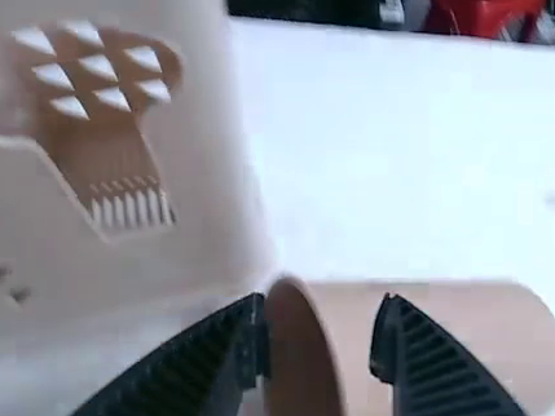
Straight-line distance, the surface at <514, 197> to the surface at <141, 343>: 21.0cm.
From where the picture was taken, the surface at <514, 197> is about 31.6cm away.
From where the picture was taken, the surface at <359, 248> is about 28.0cm away.
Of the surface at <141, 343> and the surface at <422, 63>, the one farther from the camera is the surface at <422, 63>.
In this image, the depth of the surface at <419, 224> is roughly 29.5cm.
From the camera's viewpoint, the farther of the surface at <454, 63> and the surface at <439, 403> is the surface at <454, 63>.
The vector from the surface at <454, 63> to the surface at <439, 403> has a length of 35.0cm.
